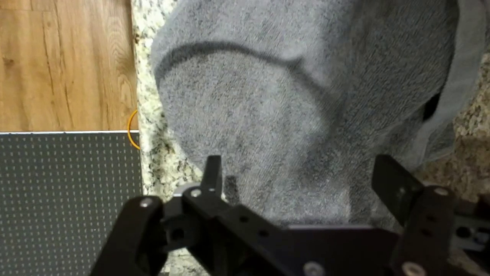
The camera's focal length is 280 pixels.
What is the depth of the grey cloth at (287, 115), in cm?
22.2
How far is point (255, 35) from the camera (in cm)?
26.0
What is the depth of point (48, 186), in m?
1.12
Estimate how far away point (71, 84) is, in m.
1.05
